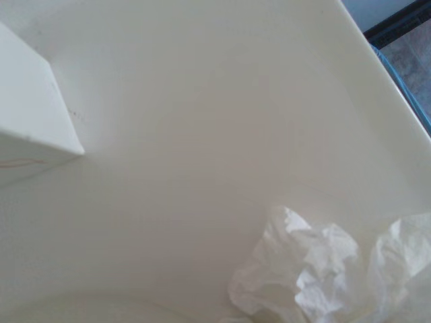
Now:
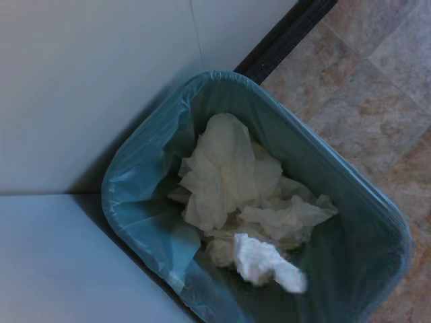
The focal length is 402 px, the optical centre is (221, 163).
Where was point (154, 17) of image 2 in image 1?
out of view
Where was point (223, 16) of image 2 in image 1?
out of view
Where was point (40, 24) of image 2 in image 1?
out of view
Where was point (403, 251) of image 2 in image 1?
out of view
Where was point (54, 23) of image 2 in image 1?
out of view
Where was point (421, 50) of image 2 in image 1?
out of view
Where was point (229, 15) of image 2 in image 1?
out of view
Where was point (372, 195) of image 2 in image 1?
out of view
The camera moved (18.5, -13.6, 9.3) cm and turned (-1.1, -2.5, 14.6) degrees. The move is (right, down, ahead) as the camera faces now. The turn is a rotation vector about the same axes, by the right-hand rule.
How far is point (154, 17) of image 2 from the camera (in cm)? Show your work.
In image 1: out of view, so can't triangulate
Estimated depth ~ 39.0 cm
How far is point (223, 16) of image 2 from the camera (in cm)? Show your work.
In image 1: out of view, so can't triangulate
Estimated depth ~ 54.2 cm
